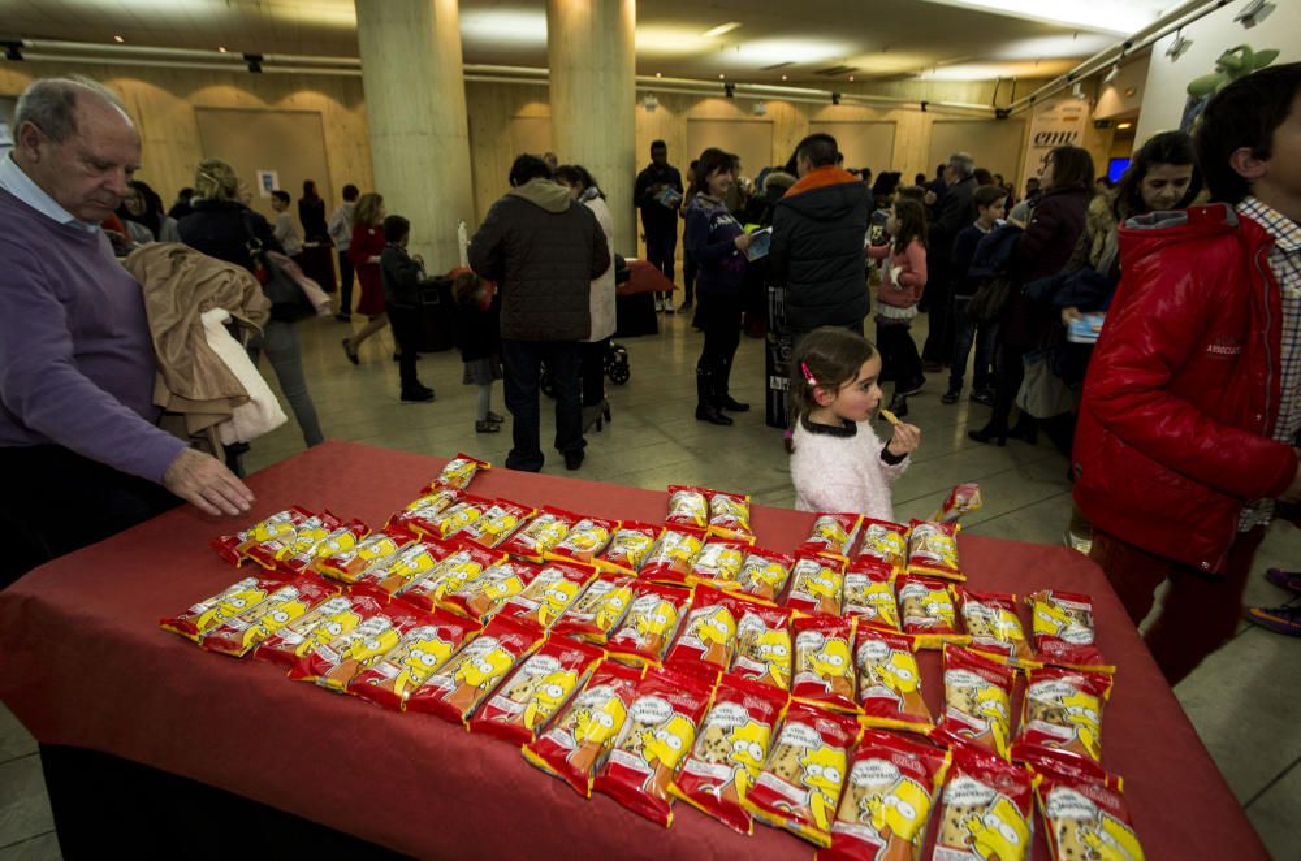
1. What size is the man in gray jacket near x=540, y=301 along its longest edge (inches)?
About 62.7 inches.
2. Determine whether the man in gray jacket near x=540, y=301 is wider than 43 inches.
No.
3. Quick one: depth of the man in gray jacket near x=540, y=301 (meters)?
About 4.000 meters.
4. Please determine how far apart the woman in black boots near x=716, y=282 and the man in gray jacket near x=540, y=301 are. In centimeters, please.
About 138.2 centimeters.
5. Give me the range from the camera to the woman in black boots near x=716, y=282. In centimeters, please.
About 494.0 centimeters.
